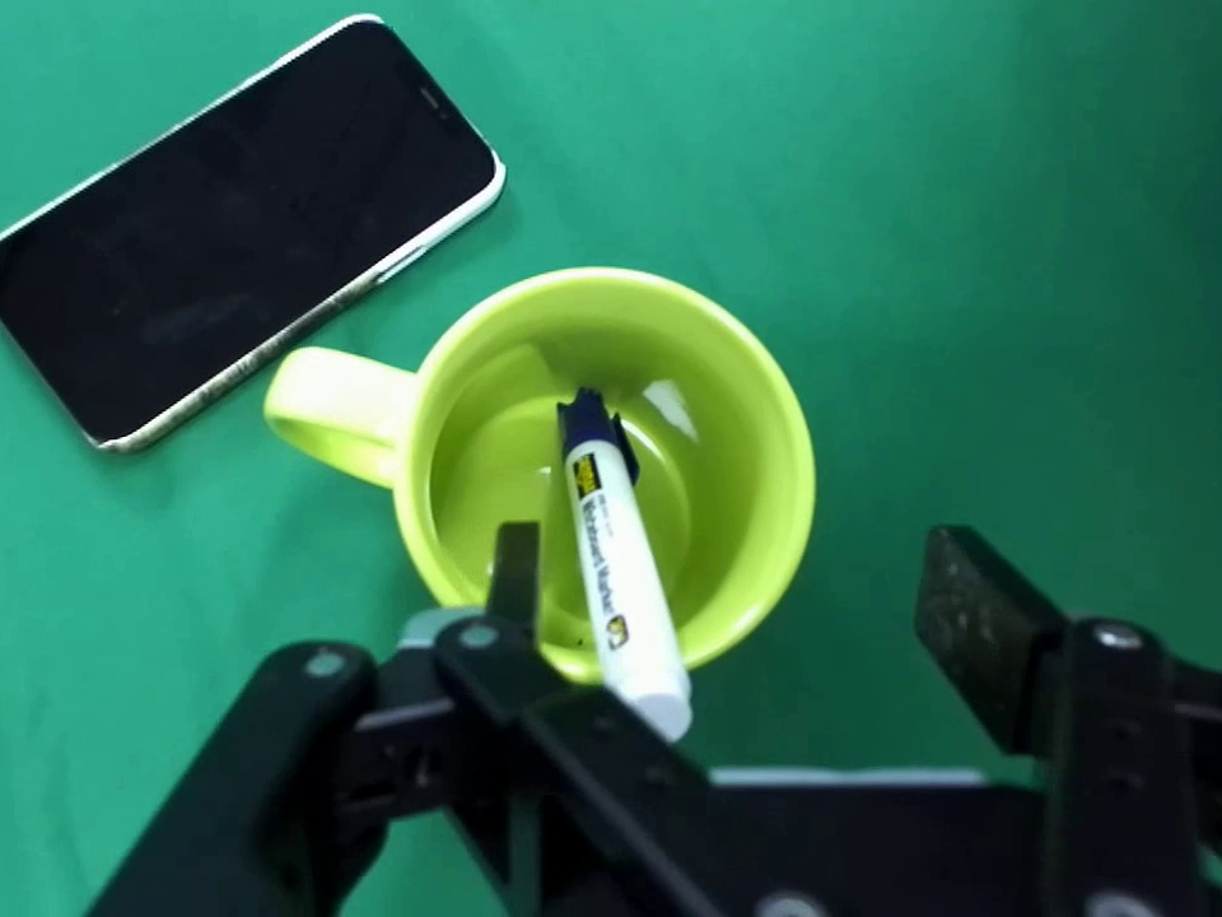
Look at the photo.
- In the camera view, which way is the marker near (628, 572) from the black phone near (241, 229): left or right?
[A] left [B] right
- [B] right
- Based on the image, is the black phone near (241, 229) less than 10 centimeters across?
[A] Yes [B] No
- [A] Yes
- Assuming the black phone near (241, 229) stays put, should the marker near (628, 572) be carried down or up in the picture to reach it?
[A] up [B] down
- [A] up
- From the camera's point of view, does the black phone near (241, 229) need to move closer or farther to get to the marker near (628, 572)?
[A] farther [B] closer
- [B] closer
